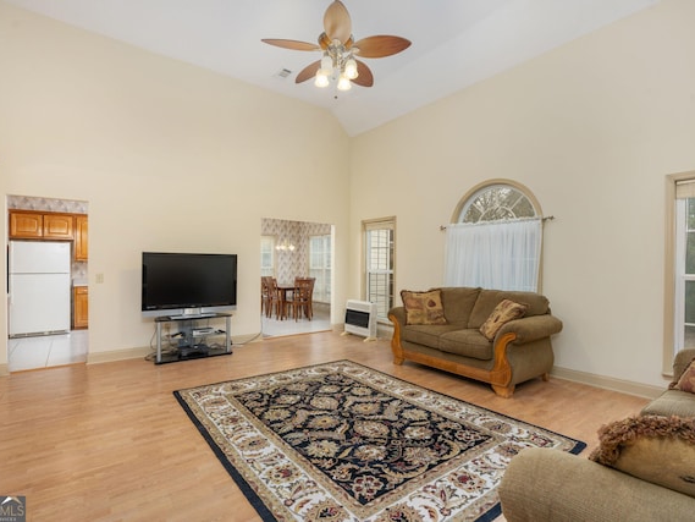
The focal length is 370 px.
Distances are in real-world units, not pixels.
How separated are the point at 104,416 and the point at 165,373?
47.2 inches

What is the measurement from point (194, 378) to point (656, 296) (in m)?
4.80

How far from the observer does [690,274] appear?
3510 millimetres

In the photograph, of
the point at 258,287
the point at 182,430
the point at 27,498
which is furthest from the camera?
the point at 258,287

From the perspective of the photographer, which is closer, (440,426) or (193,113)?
(440,426)

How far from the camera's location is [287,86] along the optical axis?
5.84 metres

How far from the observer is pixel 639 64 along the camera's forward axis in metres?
3.65

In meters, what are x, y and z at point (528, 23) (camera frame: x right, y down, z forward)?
(1.99, -2.61, 4.08)

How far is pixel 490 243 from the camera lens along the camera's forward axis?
15.8ft

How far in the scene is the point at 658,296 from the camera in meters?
3.56

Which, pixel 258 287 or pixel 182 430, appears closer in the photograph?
pixel 182 430

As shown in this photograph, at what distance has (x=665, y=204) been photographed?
353cm

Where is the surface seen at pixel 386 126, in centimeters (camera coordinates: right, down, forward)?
(67, -234, 637)

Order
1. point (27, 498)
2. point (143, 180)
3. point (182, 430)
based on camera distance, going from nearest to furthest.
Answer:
1. point (27, 498)
2. point (182, 430)
3. point (143, 180)

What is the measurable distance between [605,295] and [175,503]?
13.9 feet

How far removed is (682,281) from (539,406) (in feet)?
5.92

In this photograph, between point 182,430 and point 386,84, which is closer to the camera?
point 182,430

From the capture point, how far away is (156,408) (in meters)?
3.22

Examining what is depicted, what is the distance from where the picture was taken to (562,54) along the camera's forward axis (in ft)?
13.7

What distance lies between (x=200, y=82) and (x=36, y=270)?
14.2 ft

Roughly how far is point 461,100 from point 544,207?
198 cm

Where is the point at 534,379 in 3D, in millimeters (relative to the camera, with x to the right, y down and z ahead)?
(2123, 1347, 4216)

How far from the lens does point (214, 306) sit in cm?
518
